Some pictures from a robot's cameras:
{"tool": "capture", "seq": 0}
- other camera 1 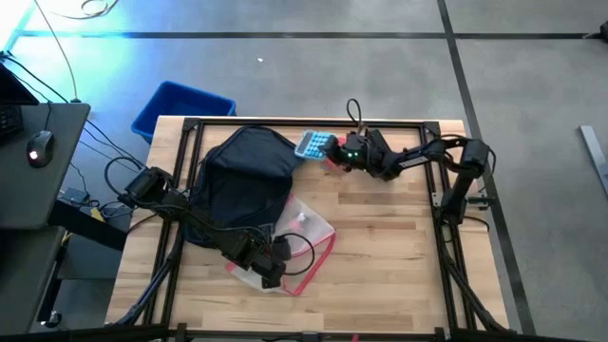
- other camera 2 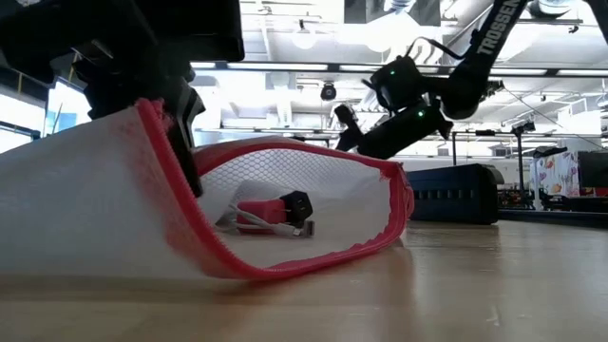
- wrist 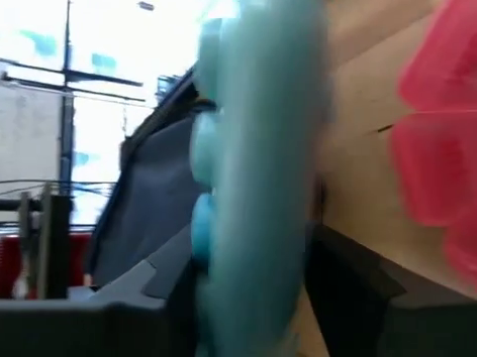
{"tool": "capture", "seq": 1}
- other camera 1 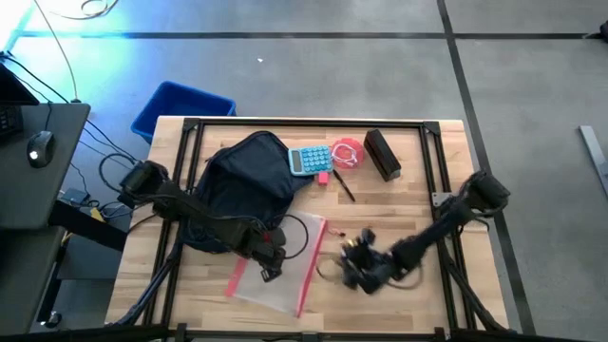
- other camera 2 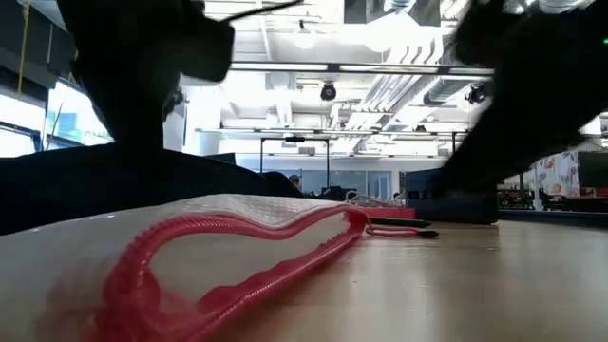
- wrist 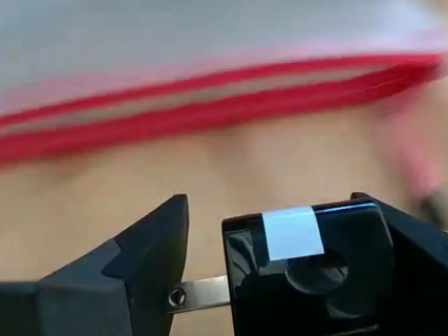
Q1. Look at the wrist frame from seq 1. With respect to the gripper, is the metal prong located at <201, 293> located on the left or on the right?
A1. Left.

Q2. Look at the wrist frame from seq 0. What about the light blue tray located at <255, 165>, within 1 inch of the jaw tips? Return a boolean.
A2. False

